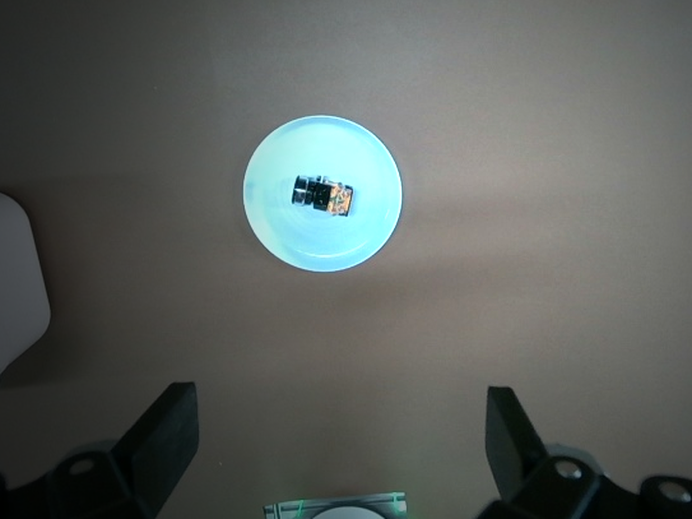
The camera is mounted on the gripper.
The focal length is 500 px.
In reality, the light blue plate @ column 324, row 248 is 18.7 cm wide.
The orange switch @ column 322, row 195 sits 56.8 cm from the camera.
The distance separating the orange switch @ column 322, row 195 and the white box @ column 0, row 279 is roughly 34.5 cm.
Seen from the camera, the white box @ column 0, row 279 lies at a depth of 50.7 cm.
